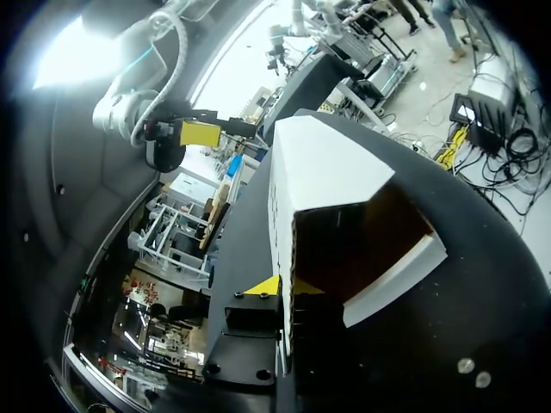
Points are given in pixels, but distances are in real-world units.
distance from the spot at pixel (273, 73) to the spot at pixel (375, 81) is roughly 3.41m
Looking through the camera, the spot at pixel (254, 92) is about 3.72m away.
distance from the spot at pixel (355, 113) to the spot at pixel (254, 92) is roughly 3.26m
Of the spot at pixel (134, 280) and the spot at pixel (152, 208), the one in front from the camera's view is the spot at pixel (134, 280).
